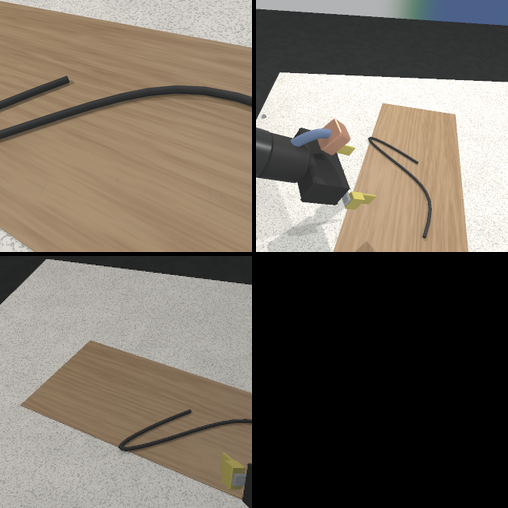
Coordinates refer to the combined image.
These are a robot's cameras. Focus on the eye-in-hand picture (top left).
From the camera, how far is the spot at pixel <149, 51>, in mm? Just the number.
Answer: 253
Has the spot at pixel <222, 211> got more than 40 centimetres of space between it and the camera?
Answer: no
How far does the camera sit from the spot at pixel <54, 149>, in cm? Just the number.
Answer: 19.0
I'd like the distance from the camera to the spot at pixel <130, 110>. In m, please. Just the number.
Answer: 0.207
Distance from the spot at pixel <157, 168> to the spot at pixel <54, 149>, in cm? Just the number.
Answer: 6.6
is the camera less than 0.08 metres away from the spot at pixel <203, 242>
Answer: no
